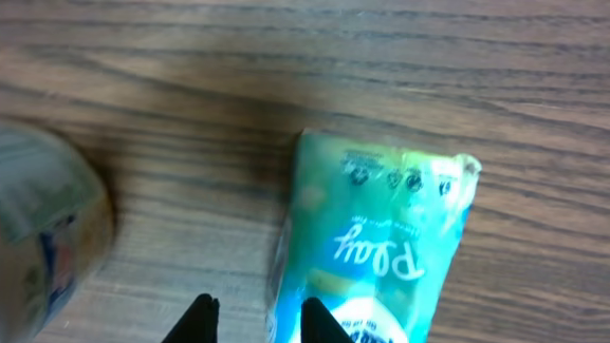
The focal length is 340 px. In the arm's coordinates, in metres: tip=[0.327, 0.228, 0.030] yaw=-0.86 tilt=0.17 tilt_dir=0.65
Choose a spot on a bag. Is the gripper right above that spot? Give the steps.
Bag: pixel (383, 196)
Going straight down, the gripper lands at: (267, 255)
Gap right in the picture ≈ 0.032 m
Gap up in the picture ≈ 0.032 m
Picture right, in the arm's axes = (cos(yaw), sin(yaw)) = (cos(-0.86), sin(-0.86)) = (0.652, -0.758)
Picture up, in the arm's axes = (-sin(yaw), cos(yaw)) = (0.758, 0.652)
Move = gap right × picture right + gap up × picture up = 0.032 × (0.652, -0.758) + 0.032 × (0.758, 0.652) = (0.045, -0.003) m
Goal = tip + move = (0.327, 0.228) + (0.045, -0.003) = (0.372, 0.225) m
Distance to move = √(0.045² + (-0.003)²) = 0.045 m
Lined up (within 0.02 m)? 0.045 ≥ 0.02, so no
